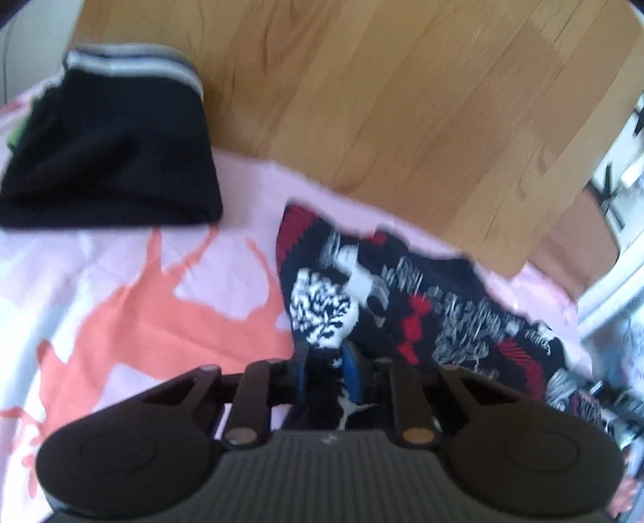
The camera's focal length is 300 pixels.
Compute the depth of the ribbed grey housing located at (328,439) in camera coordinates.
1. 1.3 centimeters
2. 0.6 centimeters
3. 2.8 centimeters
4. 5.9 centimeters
4.
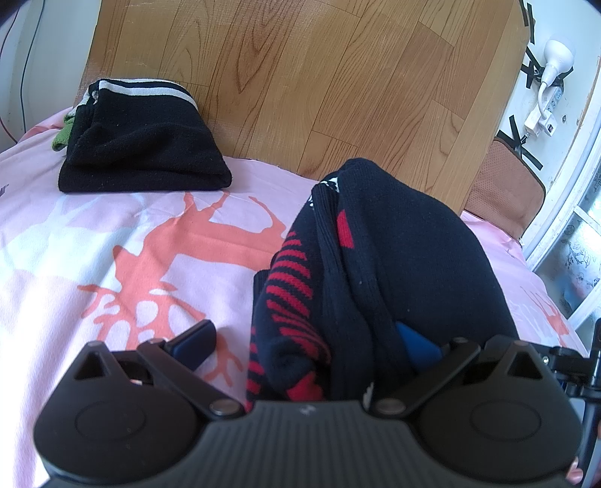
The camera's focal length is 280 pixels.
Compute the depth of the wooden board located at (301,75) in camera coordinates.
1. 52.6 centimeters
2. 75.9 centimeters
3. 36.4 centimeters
3.
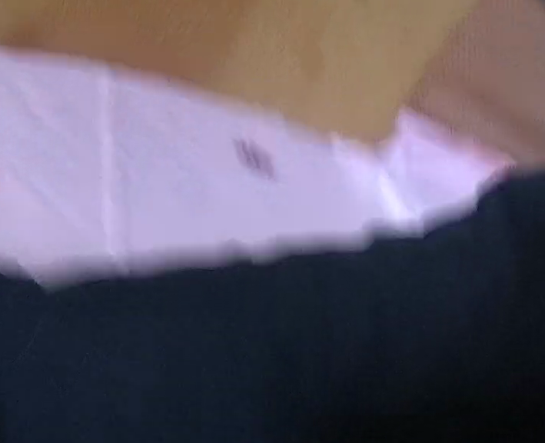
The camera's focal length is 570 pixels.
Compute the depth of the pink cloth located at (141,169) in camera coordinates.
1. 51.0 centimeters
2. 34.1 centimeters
2.
